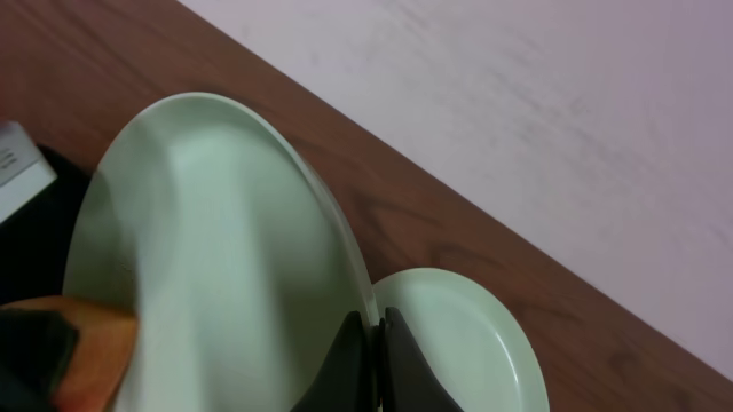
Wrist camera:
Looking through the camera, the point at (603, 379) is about 39.1 centimetres away.
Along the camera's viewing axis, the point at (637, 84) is 31.7 centimetres out.
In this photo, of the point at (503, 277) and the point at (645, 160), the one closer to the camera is the point at (645, 160).
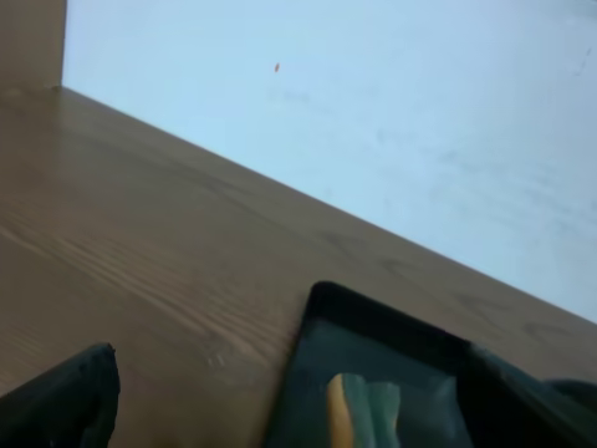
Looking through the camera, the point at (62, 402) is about 7.2 centimetres away.
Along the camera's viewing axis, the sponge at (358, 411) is 28.9 centimetres out.
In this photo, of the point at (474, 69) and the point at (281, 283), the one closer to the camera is the point at (281, 283).
